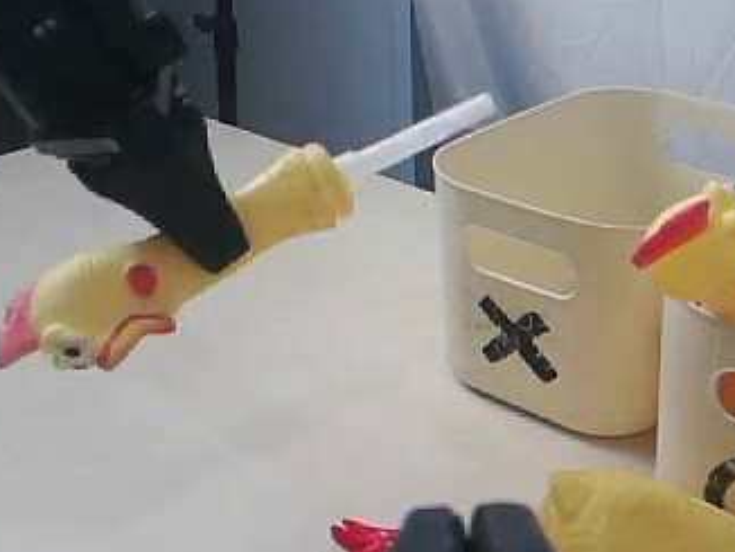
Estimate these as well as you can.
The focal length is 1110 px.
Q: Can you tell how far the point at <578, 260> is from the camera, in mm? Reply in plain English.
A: From the lens, the point at <578, 260> is about 596 millimeters away.
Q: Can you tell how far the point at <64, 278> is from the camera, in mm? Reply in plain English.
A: From the lens, the point at <64, 278> is about 456 millimeters away.
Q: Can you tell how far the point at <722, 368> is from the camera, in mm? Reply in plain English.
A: From the lens, the point at <722, 368> is about 499 millimeters away.
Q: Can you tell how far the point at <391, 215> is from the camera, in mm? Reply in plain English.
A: From the lens, the point at <391, 215> is about 967 millimeters away.
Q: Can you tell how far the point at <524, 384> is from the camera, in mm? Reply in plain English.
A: From the lens, the point at <524, 384> is about 665 millimeters away.
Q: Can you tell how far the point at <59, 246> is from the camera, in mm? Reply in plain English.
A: From the lens, the point at <59, 246> is about 918 millimeters away.
